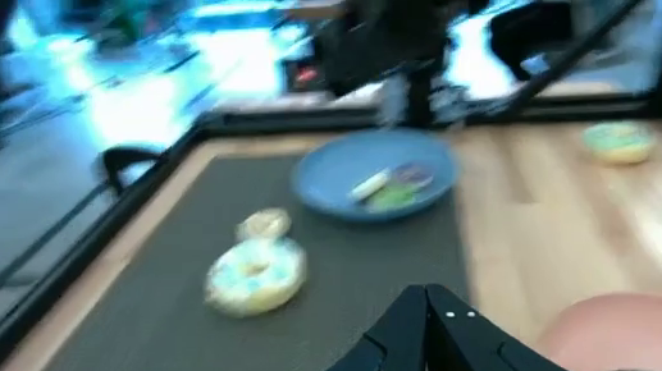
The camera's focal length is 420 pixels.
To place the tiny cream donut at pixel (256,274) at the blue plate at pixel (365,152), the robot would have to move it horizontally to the right in the image.
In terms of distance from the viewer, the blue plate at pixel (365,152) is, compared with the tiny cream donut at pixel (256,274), farther.
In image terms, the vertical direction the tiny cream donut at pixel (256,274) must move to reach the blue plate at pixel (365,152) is up.
